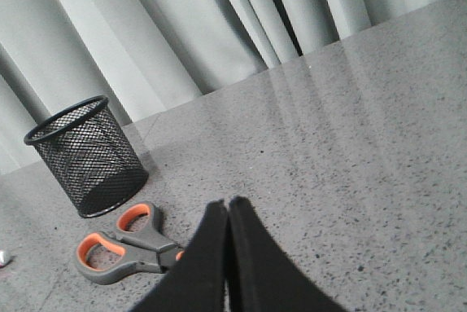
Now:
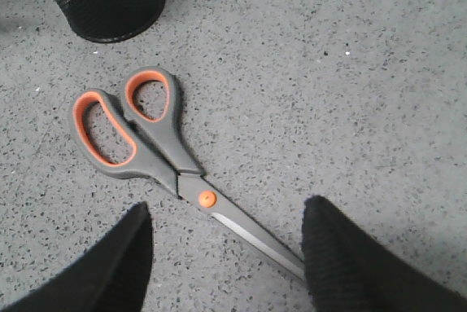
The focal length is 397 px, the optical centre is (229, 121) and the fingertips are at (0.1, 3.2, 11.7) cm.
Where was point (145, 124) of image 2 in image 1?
[131, 235]
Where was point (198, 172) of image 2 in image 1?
[174, 244]
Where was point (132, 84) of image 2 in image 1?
[122, 219]
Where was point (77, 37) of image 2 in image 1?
[84, 219]
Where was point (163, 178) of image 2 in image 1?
[147, 258]
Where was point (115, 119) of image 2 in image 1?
[108, 241]
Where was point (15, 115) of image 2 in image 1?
[33, 281]
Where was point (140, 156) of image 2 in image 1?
[127, 253]
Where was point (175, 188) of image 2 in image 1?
[157, 261]
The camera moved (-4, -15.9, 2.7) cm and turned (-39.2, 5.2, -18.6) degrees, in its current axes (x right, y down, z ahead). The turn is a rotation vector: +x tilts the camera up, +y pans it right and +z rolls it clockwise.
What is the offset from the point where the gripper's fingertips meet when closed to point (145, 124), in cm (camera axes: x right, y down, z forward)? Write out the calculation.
Match in image 1: (131, 235)
Lens distortion: small
Corrected for the turn = (131, 235) rotated by (39.2, -5.2, 18.6) degrees = (96, -95)
Shift in y = -95 − 124 = -219 px
Pixels from centre = -95 − 121 = -216 px
Depth = (focal length × move down − pixels from centre × move ahead) ÷ shift = (397 × (-15.9) − (-216) × 2.7) ÷ (-219) = (-6312.3 − (-583.2)) ÷ (-219) = -5729.1 ÷ (-219) = 26.2 cm
Right of the camera = (x − centre x) × depth ÷ focal length = (145 − 229) × 26.2 ÷ 397 = -5.5 cm
Down from the camera = (y − centre y) × depth ÷ focal length = (124 − 121) × 26.2 ÷ 397 = 0.2 cm
From the fingertips = (right, down, depth) − fingertips = (-5.5, 0.2, 26.2) − (0.1, 3.2, 11.7) = (-5.6, -3.0, 14.5) cm
Between the fingers? no
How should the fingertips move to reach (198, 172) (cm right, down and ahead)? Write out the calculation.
Match in image 1: (174, 244)
Lens distortion: small
Corrected for the turn = (174, 244) rotated by (39.2, -5.2, 18.6) degrees = (141, -68)
Shift in y = -68 − 172 = -240 px
Pixels from centre = -68 − 121 = -189 px
Depth = (focal length × move down − pixels from centre × move ahead) ÷ shift = (397 × (-15.9) − (-189) × 2.7) ÷ (-240) = (-6312.3 − (-510.3)) ÷ (-240) = -5802 ÷ (-240) = 24.2 cm
Right of the camera = (x − centre x) × depth ÷ focal length = (198 − 229) × 24.2 ÷ 397 = -1.9 cm
Down from the camera = (y − centre y) × depth ÷ focal length = (172 − 121) × 24.2 ÷ 397 = 3.1 cm
From the fingertips = (right, down, depth) − fingertips = (-1.9, 3.1, 24.2) − (0.1, 3.2, 11.7) = (-2.0, -0.1, 12.5) cm
Between the fingers? no
